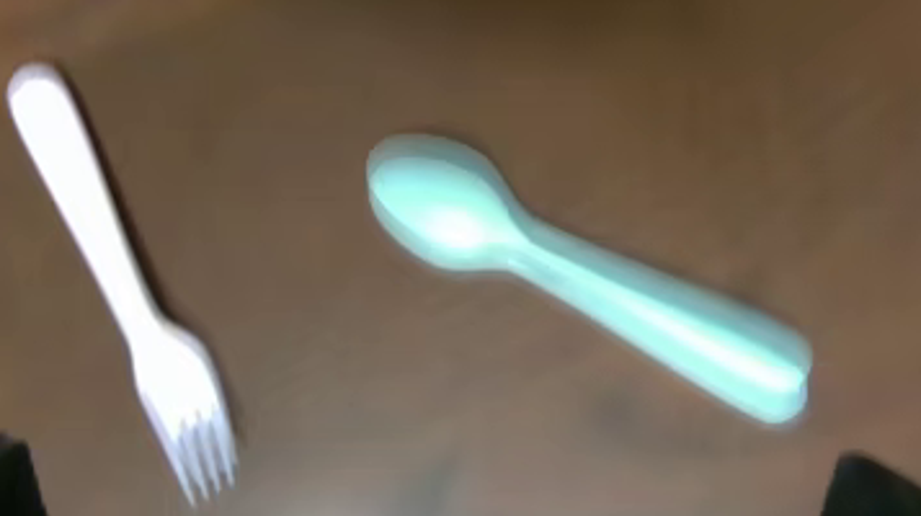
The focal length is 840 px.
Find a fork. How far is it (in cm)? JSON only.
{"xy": [176, 380], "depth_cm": 29.0}
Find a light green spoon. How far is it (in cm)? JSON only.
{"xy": [452, 212], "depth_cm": 28.6}
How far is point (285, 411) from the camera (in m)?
0.290
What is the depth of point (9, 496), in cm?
9.0
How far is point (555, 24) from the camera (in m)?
0.289
